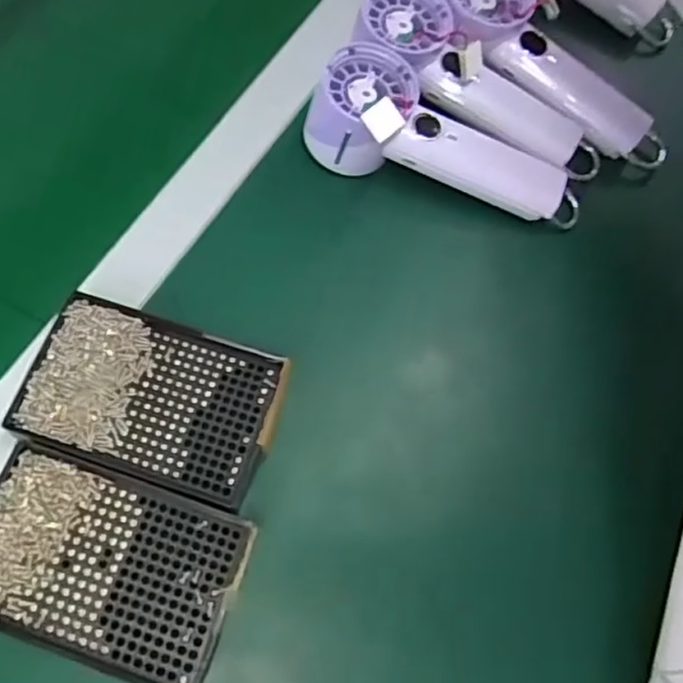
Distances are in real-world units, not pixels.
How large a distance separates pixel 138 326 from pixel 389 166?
0.200 m

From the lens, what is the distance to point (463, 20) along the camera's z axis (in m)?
0.441

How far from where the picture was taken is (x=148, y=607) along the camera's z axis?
334 millimetres

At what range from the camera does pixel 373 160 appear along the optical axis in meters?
0.435

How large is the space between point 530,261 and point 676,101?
0.202 m

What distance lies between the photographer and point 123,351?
0.375 meters

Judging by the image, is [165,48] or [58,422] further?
[165,48]

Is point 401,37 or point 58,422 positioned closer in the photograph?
point 58,422

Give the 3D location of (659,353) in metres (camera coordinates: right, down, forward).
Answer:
(0.209, 0.007, 0.447)

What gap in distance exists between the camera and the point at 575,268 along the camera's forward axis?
44.9 centimetres

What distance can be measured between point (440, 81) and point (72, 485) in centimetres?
34.0

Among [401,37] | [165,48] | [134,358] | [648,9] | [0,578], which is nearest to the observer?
[0,578]

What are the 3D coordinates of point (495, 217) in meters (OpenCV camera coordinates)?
(0.104, -0.084, 0.450)

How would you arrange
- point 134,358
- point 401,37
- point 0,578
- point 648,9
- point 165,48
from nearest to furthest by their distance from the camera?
1. point 0,578
2. point 134,358
3. point 401,37
4. point 648,9
5. point 165,48

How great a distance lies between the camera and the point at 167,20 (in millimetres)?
1218

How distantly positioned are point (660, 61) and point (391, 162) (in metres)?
0.246

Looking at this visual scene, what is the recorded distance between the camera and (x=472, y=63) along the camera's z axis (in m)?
0.434

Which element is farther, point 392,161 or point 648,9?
point 648,9

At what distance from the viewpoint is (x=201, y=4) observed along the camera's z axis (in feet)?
3.919

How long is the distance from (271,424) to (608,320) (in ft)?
0.785

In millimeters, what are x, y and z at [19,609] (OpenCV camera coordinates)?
(-162, 135, 326)

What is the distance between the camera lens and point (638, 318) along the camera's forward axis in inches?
17.57

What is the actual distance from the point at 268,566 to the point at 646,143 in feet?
1.266
